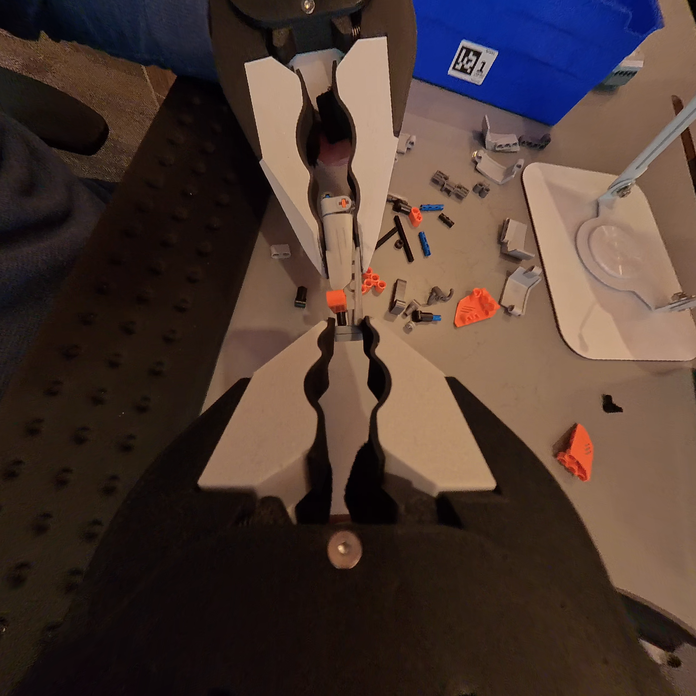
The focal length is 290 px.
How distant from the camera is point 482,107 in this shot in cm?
34.1

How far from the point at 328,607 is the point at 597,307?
1.160 ft

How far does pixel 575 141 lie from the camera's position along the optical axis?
1.174 feet

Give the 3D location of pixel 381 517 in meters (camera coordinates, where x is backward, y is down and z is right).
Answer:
(-0.197, 0.114, 0.023)

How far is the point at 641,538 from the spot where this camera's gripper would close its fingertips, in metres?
0.293

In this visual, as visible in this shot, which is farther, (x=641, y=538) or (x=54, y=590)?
(x=641, y=538)

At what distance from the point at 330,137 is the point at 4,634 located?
0.999 ft

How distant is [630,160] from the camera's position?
14.56 inches

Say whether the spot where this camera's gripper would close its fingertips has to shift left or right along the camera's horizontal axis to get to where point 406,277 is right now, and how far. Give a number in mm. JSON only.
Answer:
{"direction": "right", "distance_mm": 51}

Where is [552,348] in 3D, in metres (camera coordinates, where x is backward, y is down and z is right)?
(-0.265, 0.000, 0.186)

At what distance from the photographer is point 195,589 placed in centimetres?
4.5

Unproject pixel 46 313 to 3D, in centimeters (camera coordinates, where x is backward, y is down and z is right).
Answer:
(-19.0, -2.3, -19.6)

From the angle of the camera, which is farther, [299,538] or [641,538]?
[641,538]

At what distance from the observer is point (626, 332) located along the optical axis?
0.283 m

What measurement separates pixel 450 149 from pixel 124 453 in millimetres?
387

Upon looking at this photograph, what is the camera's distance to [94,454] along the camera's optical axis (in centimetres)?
15.8

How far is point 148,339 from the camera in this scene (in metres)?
0.180

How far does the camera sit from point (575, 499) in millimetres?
228

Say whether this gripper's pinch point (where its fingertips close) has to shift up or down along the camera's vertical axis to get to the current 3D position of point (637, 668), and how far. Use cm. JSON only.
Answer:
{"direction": "down", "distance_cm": 6.0}

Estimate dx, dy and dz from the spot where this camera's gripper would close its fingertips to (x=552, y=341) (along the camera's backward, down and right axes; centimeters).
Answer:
(-11.5, 0.9, 18.7)

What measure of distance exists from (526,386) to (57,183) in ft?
1.301

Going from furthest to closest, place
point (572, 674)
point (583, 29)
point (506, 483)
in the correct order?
point (583, 29) > point (506, 483) > point (572, 674)

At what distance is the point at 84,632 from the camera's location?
0.043m

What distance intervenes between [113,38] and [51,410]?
0.986ft

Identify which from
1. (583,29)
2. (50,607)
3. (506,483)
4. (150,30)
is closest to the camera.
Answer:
(506,483)

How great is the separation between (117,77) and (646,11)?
1710mm

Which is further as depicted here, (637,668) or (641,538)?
(641,538)
